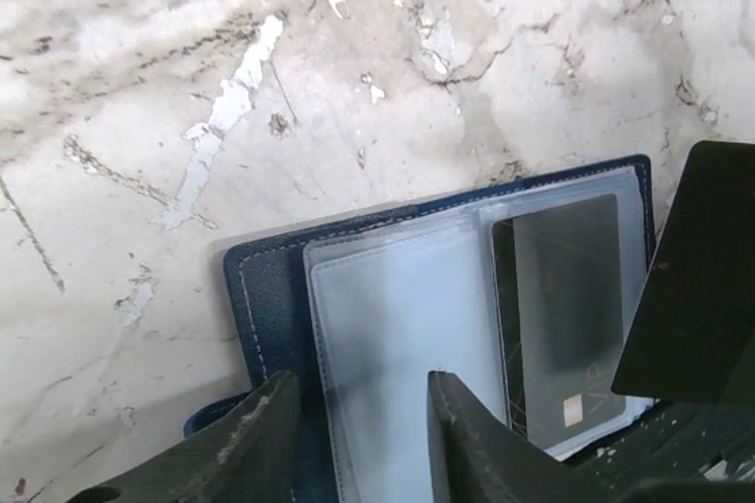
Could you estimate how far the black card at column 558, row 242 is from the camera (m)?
0.198
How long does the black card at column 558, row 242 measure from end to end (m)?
0.084
